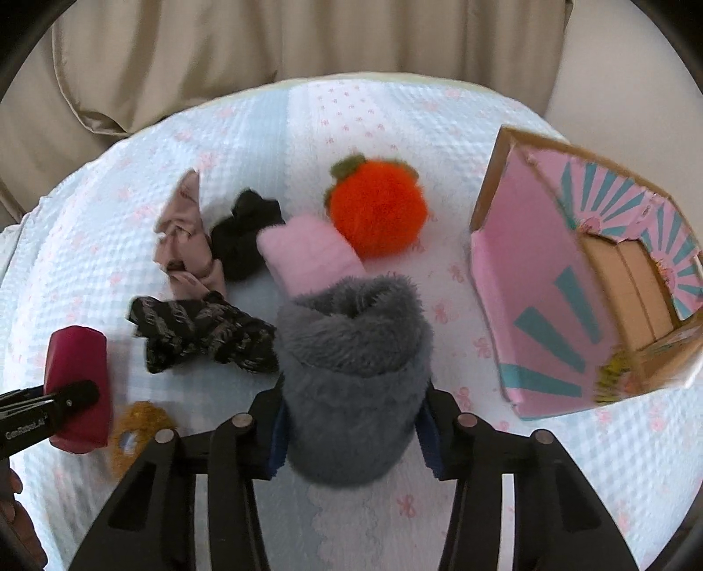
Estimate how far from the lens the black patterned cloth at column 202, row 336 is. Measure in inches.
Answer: about 5.5 in
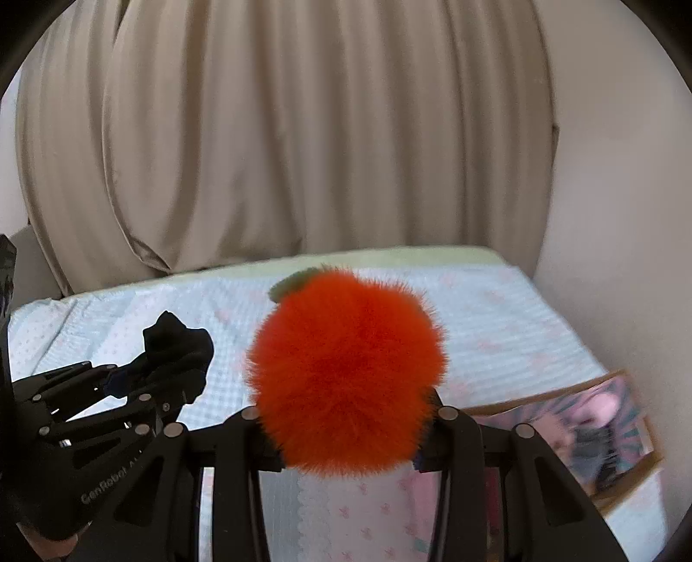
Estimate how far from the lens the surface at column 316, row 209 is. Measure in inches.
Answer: about 27.7 in
